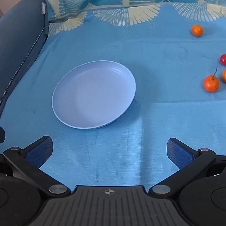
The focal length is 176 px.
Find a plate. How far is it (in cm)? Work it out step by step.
Pixel: (93, 94)
Edge pixels: (53, 112), (133, 77)
Size in pixels = √((133 − 53)² + (112 − 77)²) = 87 px
Actual size ≈ 19.7 cm
Distance from the camera = focal length × actual size ÷ size in pixels = 176 × 19.7 ÷ 87 = 39.9 cm
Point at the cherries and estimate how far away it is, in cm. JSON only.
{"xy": [225, 59], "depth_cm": 36.1}
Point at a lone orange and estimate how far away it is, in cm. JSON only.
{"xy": [196, 30], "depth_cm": 44.0}
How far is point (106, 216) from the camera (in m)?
0.045
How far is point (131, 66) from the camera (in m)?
0.447
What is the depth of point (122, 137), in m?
0.332
